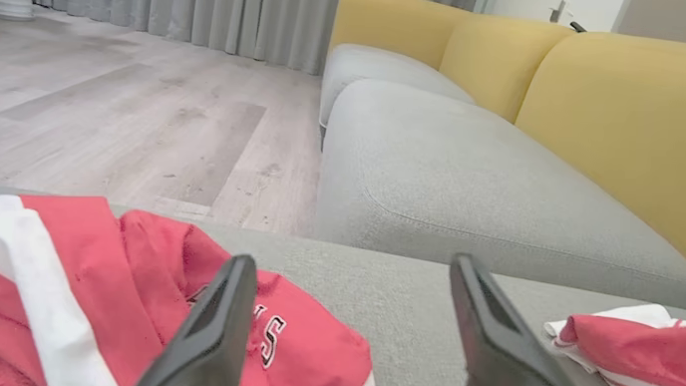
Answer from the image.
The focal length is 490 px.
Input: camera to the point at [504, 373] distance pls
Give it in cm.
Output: About 8 cm from the camera.
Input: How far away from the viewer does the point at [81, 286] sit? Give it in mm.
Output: 199 mm or so.
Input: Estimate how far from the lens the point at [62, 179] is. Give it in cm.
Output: It's 120 cm away.
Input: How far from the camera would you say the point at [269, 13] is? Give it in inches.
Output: That's 136 in.
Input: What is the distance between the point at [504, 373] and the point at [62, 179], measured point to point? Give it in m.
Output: The distance is about 1.33 m.
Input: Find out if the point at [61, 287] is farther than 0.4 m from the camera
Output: no
